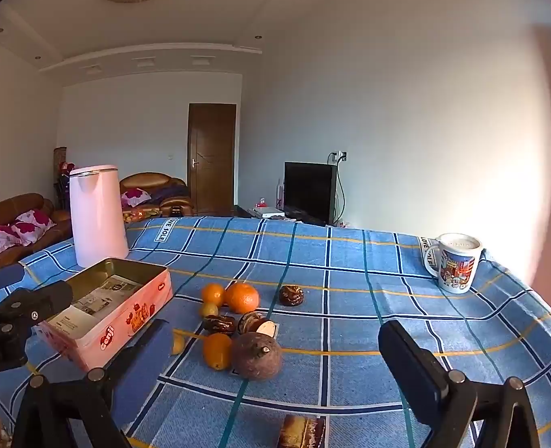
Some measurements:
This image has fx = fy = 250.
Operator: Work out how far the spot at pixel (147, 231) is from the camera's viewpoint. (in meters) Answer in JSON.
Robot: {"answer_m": 0.58}
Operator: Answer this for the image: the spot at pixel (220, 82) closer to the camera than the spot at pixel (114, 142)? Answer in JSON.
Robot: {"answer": false}
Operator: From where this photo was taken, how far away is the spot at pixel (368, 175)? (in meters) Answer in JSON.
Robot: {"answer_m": 1.60}
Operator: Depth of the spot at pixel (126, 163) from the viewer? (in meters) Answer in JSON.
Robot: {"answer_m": 3.70}
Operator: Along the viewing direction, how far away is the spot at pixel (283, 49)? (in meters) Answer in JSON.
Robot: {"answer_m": 2.57}
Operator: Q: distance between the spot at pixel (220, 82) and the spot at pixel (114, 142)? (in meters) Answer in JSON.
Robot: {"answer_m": 2.20}
